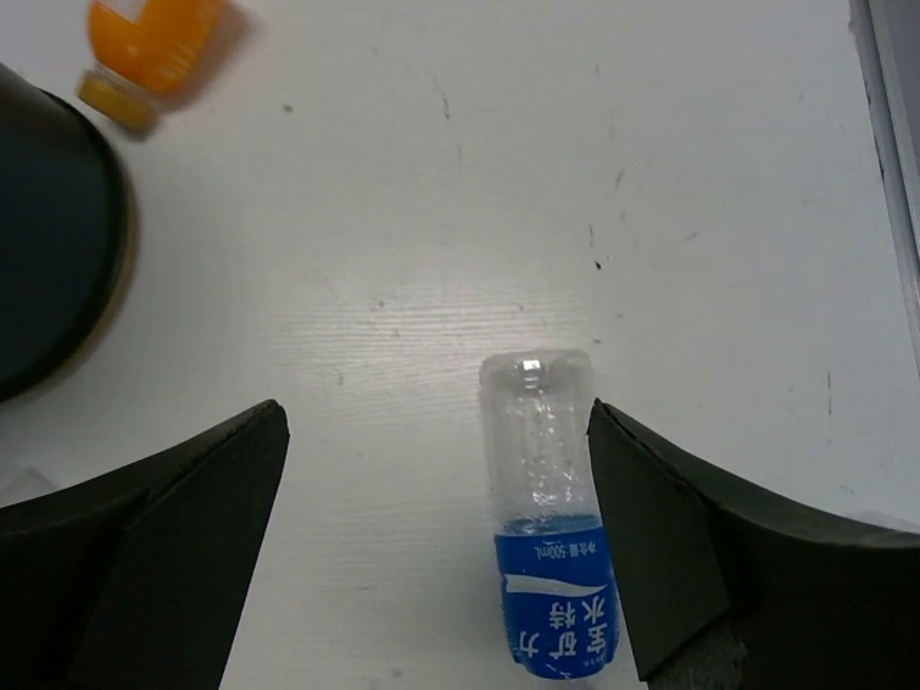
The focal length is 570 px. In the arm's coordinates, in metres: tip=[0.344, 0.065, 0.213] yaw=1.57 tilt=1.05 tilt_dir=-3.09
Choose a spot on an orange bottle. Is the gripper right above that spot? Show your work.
Orange bottle: at (148, 42)
Spot straight below the gripper: (477, 433)
Error right in the picture ≈ -0.208 m
Error up in the picture ≈ 0.245 m
Picture right, in the arm's axes = (cos(yaw), sin(yaw)) = (cos(1.57), sin(1.57)) = (0.001, 1.000)
Picture up, in the arm's axes = (-sin(yaw), cos(yaw)) = (-1.000, 0.001)
Move = error right × picture right + error up × picture up = -0.208 × (0.001, 1.000) + 0.245 × (-1.000, 0.001) = (-0.245, -0.208) m
New position = tip + move = (0.344, 0.065) + (-0.245, -0.208) = (0.099, -0.143) m
Distance to move = √((-0.245)² + (-0.208)²) = 0.321 m
Lined up (within 0.02 m)? 0.321 ≥ 0.02, so no
